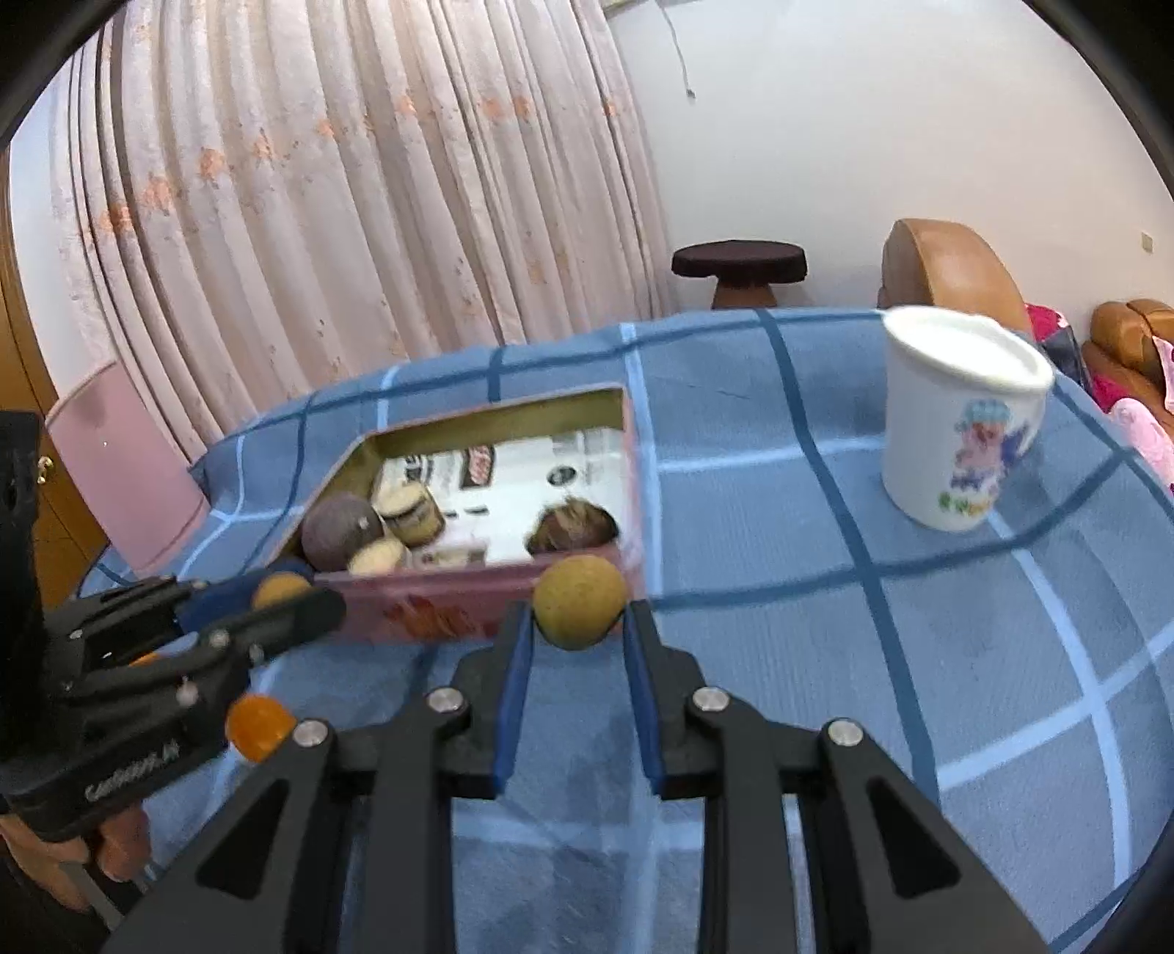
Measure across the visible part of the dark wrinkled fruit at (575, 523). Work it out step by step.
True span ≈ 3.9 cm
Opposite edges: (533, 529), (614, 519)
Span in the image = √((614 − 533)² + (529 − 519)²) = 82 px
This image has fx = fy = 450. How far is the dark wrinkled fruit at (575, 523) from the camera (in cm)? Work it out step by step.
Depth = focal length × true span / span in the image = 450 × 3.9 / 82 = 21.4 cm
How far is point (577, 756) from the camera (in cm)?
14.8
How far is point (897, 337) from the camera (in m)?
0.158
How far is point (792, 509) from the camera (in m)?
0.222
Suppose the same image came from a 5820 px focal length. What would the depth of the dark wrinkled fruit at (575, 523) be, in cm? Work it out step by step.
Depth = focal length × true span / span in the image = 5820 × 3.9 / 82 = 276.8 cm
